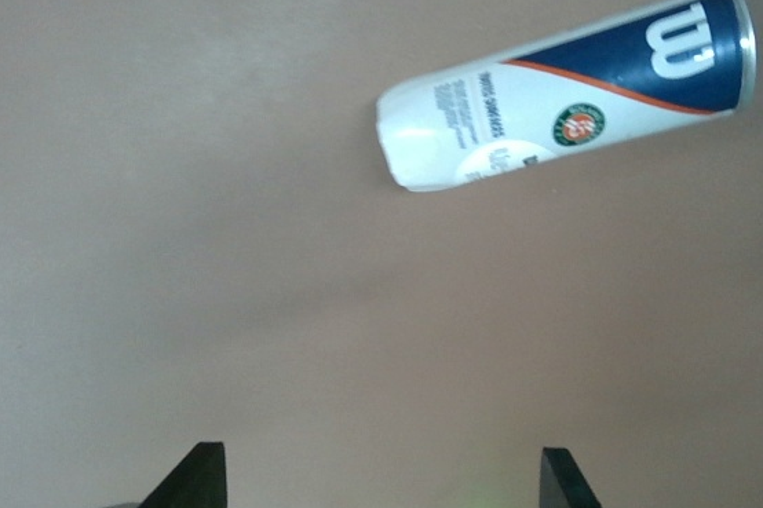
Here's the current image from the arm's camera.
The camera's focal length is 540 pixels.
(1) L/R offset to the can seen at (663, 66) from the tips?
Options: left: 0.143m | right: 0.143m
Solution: right: 0.143m
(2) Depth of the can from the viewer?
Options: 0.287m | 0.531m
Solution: 0.287m
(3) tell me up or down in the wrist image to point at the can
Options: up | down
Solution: up
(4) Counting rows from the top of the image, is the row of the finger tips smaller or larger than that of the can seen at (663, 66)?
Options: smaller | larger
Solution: larger
